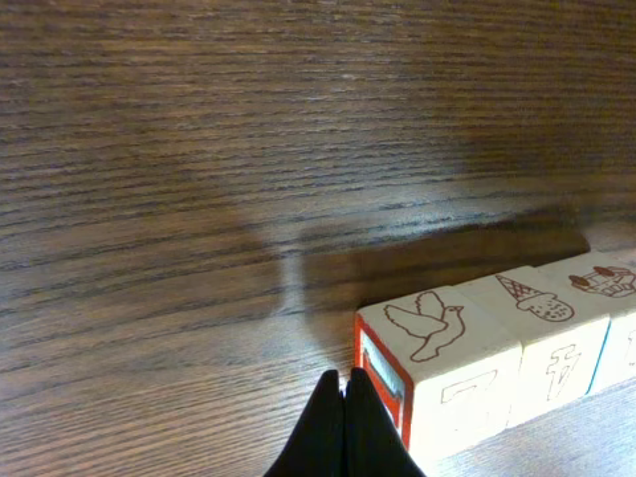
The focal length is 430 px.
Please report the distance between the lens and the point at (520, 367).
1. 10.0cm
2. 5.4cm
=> 1. 10.0cm
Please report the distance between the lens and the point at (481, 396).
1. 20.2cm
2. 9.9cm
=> 2. 9.9cm
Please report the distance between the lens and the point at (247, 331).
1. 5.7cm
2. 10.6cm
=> 2. 10.6cm
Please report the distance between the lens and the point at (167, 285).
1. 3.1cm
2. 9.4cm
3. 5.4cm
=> 2. 9.4cm
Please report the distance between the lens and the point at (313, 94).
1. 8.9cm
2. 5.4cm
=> 1. 8.9cm
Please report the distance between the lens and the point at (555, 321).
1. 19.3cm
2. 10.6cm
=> 2. 10.6cm
